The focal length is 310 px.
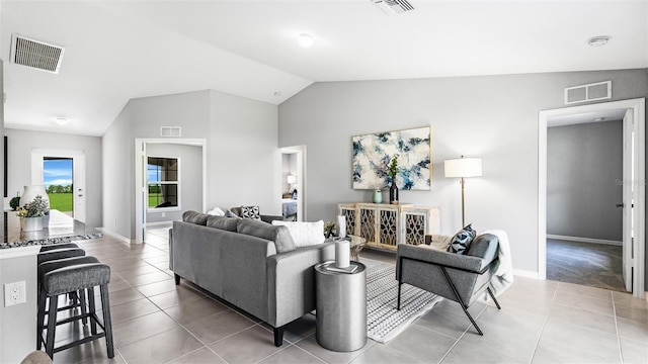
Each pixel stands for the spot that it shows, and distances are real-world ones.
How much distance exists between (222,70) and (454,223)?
4359mm

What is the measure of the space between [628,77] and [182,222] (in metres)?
5.12

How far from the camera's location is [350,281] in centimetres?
223

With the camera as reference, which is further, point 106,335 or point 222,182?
point 222,182

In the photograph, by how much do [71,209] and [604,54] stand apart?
10.2 meters

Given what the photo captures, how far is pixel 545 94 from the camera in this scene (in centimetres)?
374

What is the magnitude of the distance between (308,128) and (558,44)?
418 cm

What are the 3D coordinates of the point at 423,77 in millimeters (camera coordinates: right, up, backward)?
(1502, 1578, -4645)

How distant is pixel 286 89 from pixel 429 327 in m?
5.00

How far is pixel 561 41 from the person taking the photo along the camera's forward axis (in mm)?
2834

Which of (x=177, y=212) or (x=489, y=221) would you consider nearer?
(x=489, y=221)

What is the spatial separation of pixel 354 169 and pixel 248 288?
11.0ft

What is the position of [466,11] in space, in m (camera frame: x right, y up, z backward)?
(1.19, 1.42, -2.57)

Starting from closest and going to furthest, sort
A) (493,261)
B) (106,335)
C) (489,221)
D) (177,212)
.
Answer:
(106,335) → (493,261) → (489,221) → (177,212)

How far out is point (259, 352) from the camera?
7.43ft

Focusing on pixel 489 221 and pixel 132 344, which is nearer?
pixel 132 344

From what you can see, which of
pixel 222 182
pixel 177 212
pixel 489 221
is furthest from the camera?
pixel 177 212

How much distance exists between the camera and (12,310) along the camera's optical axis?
1834 mm

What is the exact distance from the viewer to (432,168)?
462cm

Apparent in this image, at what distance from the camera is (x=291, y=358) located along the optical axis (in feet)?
7.18

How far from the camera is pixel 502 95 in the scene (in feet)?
13.2

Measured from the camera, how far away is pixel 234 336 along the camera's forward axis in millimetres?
2498

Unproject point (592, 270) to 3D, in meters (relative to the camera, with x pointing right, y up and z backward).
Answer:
(3.61, -1.19, -4.14)
